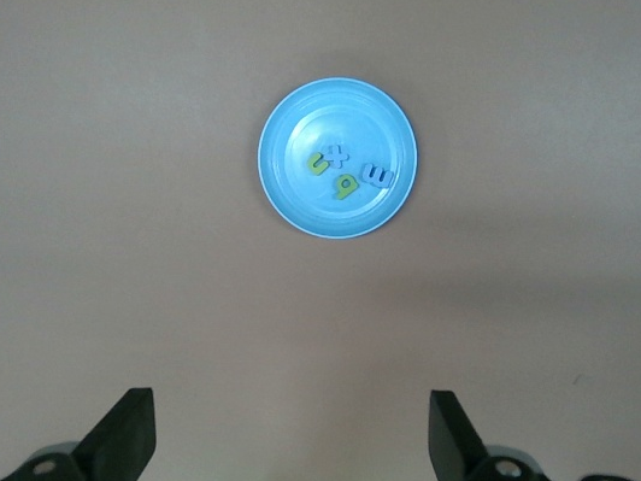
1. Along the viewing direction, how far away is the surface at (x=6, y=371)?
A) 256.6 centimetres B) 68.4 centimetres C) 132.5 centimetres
B
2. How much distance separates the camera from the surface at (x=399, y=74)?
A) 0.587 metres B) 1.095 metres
A
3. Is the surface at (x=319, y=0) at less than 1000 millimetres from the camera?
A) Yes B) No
A
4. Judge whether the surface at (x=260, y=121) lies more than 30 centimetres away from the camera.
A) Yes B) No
A
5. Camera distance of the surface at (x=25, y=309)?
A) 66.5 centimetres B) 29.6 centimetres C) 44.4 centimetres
A
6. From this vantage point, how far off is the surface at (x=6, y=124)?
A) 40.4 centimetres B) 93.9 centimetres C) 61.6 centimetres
C
